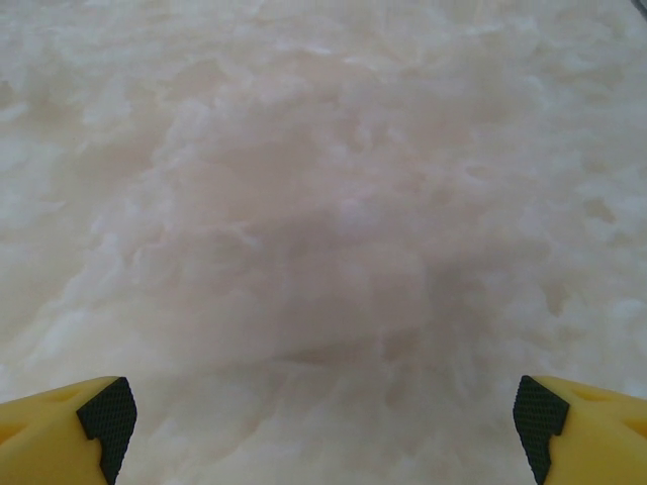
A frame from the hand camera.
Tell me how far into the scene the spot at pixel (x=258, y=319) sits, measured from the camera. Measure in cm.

16.7 centimeters

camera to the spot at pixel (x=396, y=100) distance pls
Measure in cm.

20.9 centimeters

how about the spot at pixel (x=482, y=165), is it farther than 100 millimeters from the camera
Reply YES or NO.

YES

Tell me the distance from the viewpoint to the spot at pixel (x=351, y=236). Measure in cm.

17.9 centimeters

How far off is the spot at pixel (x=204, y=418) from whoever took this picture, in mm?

152 millimeters

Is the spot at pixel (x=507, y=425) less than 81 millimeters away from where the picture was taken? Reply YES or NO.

NO

